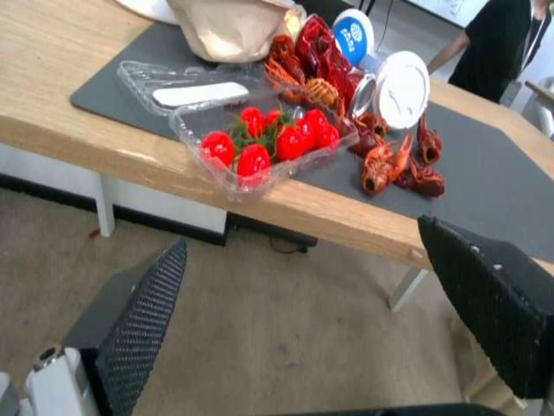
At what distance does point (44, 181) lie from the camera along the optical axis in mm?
1031

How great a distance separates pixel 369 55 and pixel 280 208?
1.194 ft

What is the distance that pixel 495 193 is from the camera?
1.357 ft

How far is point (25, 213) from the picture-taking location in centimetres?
100.0

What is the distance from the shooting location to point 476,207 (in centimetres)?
36.8

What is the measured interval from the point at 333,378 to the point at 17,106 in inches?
39.34

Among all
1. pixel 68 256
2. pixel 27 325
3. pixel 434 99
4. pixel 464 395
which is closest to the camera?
pixel 434 99

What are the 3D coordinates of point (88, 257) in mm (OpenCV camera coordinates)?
(-668, 118, 975)

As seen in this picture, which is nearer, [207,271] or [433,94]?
[433,94]

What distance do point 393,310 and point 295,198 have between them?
1.160m

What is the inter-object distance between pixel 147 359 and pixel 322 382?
0.982 meters

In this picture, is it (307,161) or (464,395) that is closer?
(307,161)

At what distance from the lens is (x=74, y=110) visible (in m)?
0.252

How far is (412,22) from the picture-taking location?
2465 mm

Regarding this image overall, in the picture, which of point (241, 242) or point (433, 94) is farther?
point (241, 242)

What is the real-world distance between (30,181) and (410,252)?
1.301m

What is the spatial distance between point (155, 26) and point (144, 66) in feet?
0.407

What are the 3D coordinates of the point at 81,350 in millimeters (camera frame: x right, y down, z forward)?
(-48, 25, 68)

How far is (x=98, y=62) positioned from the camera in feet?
1.038

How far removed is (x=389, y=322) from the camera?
121.9cm

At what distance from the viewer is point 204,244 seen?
3.802 feet

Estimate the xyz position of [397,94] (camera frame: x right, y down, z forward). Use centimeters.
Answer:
(17.7, -13.1, 40.9)

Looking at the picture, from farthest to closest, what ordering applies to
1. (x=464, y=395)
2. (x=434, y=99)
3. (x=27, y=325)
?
(x=464, y=395) > (x=27, y=325) > (x=434, y=99)
